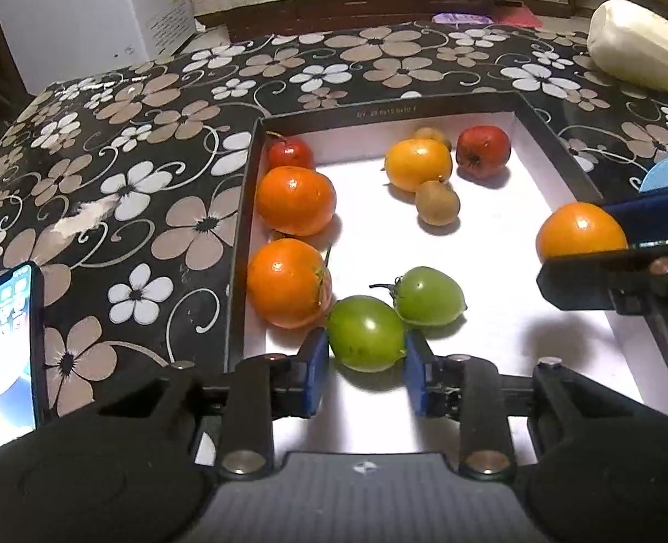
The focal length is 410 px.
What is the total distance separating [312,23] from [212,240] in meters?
1.640

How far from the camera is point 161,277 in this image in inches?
9.09

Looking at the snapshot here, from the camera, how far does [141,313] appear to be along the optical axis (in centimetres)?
21.6

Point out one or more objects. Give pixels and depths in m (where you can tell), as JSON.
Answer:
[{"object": "Chinese cabbage", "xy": [665, 54], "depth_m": 0.262}, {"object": "green tomato", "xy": [364, 340], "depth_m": 0.153}, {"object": "lit phone", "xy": [3, 359]}, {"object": "shallow black-rimmed tray", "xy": [241, 248], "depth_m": 0.184}]

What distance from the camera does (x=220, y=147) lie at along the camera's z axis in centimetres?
30.6

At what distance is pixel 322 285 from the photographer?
17.8 centimetres

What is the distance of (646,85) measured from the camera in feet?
1.000

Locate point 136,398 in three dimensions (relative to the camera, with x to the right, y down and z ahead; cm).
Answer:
(-4.5, 2.9, 8.4)

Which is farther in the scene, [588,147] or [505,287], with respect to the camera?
[588,147]

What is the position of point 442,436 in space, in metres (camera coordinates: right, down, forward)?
(0.043, 0.067, 0.155)

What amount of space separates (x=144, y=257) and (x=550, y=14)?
7.393 feet

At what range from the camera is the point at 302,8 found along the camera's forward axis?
1476 millimetres

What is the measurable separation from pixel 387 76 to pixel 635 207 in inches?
11.31

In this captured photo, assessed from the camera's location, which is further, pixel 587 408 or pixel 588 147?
pixel 588 147

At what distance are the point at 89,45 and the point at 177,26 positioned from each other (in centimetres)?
45.5

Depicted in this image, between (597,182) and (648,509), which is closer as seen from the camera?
(648,509)

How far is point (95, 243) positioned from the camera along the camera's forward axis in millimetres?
258

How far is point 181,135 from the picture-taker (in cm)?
32.8
